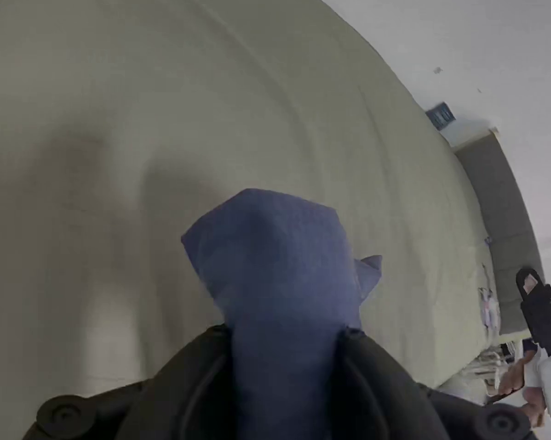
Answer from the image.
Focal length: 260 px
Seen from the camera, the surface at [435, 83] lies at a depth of 1031 mm.
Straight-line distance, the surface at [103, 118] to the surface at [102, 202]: 63 mm.
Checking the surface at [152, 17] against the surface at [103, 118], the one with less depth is the surface at [103, 118].
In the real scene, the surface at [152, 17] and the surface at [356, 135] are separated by 340 mm, point to point.
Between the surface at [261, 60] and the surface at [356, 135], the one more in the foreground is the surface at [261, 60].
